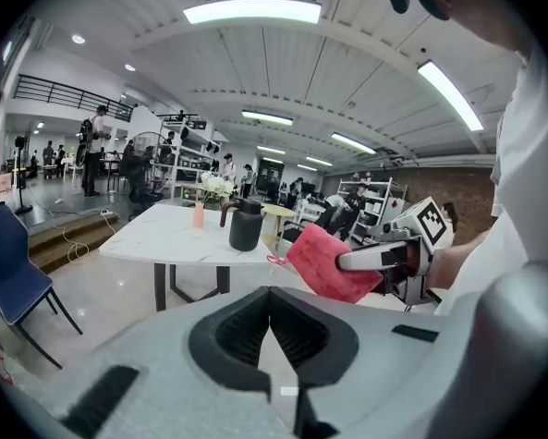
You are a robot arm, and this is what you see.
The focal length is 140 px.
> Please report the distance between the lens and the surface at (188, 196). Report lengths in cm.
Around 262.2 cm.
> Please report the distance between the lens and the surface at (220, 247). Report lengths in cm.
Around 57.8 cm.
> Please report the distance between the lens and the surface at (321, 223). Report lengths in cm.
Around 172.3 cm.
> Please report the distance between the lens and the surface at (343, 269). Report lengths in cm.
Around 18.7 cm.
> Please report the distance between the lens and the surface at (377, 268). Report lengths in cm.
Around 16.5 cm.
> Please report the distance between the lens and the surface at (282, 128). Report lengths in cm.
Around 417.2 cm.
